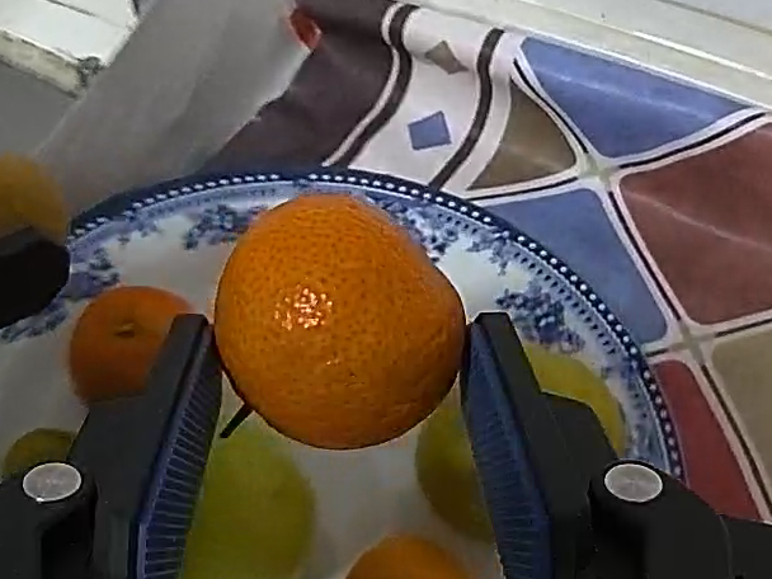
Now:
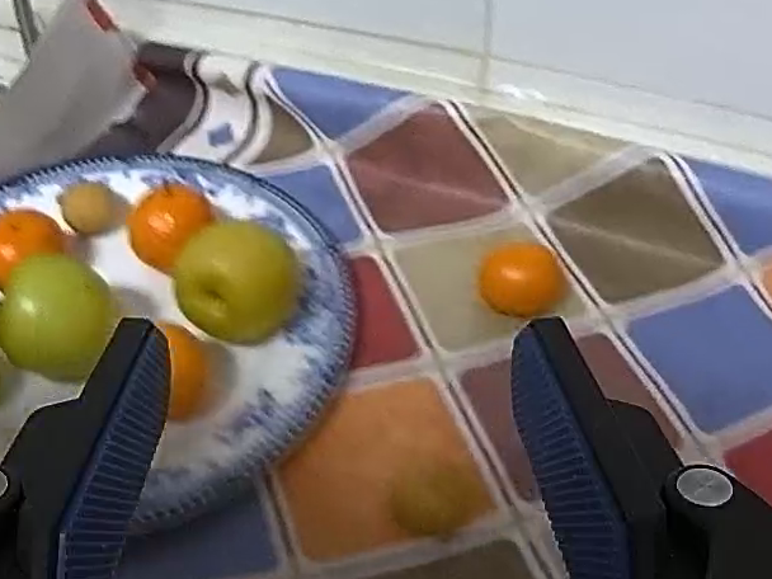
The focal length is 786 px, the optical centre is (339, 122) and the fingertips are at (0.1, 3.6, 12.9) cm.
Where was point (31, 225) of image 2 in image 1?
[150, 304]
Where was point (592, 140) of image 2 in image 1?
out of view
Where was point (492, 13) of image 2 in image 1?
out of view
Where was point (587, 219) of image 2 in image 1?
out of view
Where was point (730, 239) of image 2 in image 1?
out of view
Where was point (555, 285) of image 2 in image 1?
out of view
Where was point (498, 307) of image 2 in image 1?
out of view
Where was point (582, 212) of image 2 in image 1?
out of view
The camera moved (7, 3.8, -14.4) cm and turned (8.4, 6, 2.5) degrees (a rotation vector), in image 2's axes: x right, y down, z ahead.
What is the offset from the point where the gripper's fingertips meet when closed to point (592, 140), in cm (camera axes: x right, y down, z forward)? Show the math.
Match in image 1: out of view, so can't triangulate
Depth ≈ 35.2 cm
Right of the camera ≈ 11.7 cm
Down from the camera ≈ 0.8 cm
From the fingertips = (right, down, depth) − fingertips = (11.7, 0.8, 35.2) − (0.1, 3.6, 12.9) = (11.6, -2.8, 22.3) cm
Would closing now pinch that exact spot? no
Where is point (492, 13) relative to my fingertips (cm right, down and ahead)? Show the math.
Match in image 1: out of view, so can't triangulate
Depth ≈ 37.3 cm
Right of the camera ≈ 7.4 cm
Down from the camera ≈ -5.3 cm
From the fingertips = (right, down, depth) − fingertips = (7.4, -5.3, 37.3) − (0.1, 3.6, 12.9) = (7.3, -8.9, 24.4) cm
Would closing now pinch that exact spot? no
